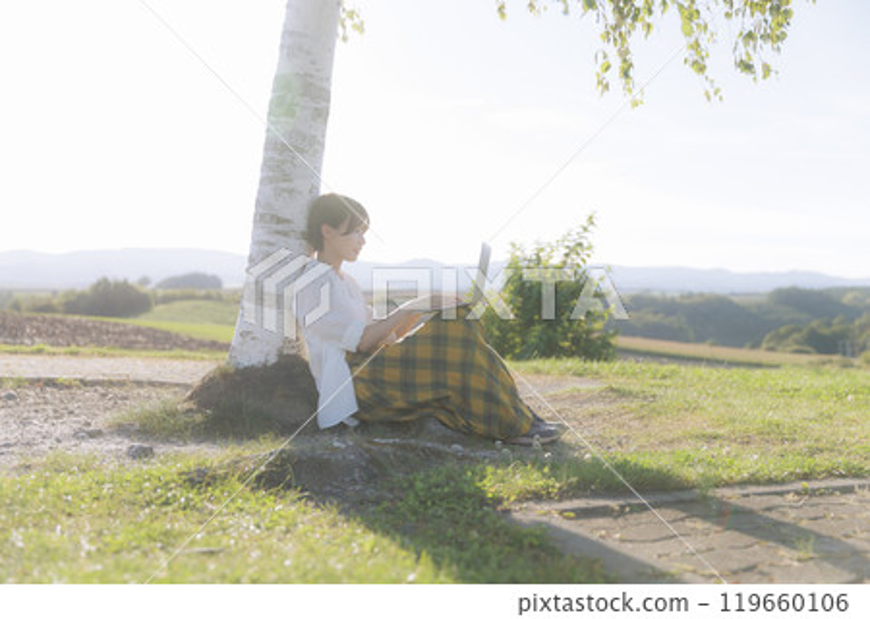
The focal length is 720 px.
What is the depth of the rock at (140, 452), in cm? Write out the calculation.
Edges: (126, 451), (154, 451)
Physical size: about 17.6 cm
Apparent size = 154 - 126 = 28 px
Depth = focal length * physical size / apparent size = 720 * 17.6 / 28 = 452.6 cm
